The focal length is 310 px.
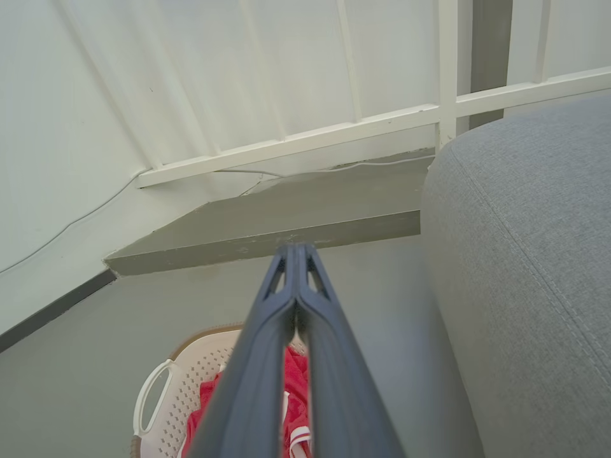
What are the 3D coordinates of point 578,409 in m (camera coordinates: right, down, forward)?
(0.163, 0.108, 0.188)

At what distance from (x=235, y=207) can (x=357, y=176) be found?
15.38 inches

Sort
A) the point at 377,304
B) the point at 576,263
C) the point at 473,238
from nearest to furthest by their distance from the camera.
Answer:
the point at 576,263 < the point at 473,238 < the point at 377,304

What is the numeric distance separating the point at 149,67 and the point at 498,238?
0.93m

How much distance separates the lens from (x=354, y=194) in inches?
34.17

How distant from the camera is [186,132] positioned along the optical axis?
0.95m

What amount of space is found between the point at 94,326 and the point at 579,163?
101.0cm

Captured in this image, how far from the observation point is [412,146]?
3.213 feet

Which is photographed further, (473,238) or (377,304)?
(377,304)

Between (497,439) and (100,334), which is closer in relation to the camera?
(497,439)

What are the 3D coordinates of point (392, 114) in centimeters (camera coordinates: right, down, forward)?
(21.2, -28.1, 77.1)

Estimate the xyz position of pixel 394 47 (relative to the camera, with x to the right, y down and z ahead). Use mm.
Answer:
(227, -465, 801)

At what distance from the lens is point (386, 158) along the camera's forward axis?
38.96 inches

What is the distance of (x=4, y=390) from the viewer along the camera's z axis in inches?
26.88

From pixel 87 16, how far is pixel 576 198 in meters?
1.00

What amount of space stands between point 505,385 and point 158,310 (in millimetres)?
760

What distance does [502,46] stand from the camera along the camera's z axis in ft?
2.72

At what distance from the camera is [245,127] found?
976 mm

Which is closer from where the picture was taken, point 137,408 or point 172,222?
point 137,408

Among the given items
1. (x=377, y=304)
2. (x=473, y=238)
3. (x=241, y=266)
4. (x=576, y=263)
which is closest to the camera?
(x=576, y=263)

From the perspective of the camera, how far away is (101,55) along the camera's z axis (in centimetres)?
73.0

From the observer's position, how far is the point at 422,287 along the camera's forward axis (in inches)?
25.45

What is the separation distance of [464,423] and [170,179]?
2.838 ft
